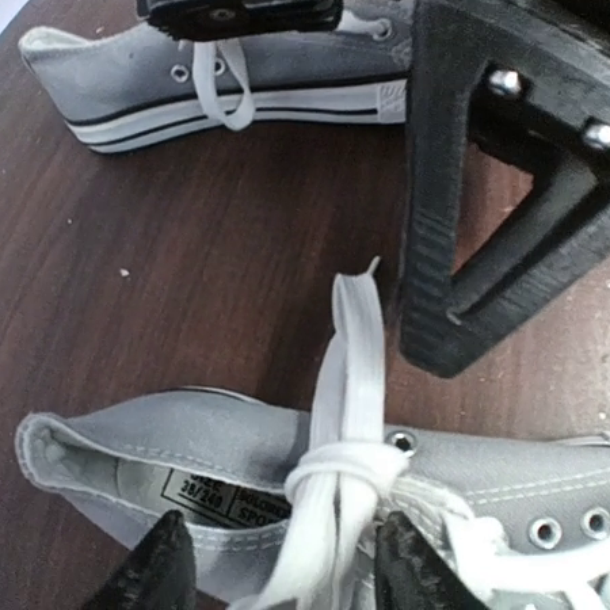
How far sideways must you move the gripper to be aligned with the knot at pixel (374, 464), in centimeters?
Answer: right 1.9
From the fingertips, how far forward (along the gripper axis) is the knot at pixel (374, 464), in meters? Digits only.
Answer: 0.007
